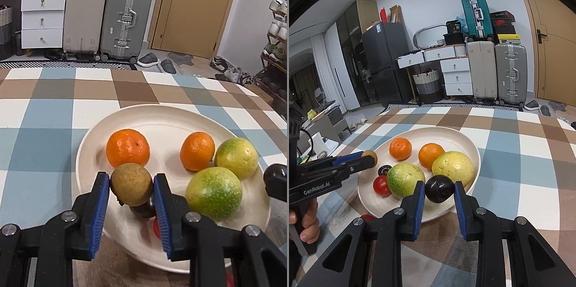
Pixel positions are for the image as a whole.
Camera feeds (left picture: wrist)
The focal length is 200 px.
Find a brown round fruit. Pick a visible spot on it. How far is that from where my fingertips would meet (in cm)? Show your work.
Where the fingertips would meet: pixel (130, 179), depth: about 13.1 cm
Brown round fruit: pixel (131, 188), depth: about 12.3 cm
Forward = object depth - fingertip depth = 12.3 - 13.1 = -0.8 cm
Right of the fingertips: about 0.0 cm
Down from the fingertips: about 0.4 cm
Distance = sqrt(forward^2 + right^2 + down^2) = sqrt((-0.8)^2 + 0.0^2 + 0.4^2) = 0.9 cm
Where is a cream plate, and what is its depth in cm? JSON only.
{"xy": [169, 118], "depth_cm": 29.8}
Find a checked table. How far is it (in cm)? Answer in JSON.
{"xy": [6, 134], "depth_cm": 23.7}
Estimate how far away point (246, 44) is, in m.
2.056
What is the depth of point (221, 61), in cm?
231.0
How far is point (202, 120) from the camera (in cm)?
29.5
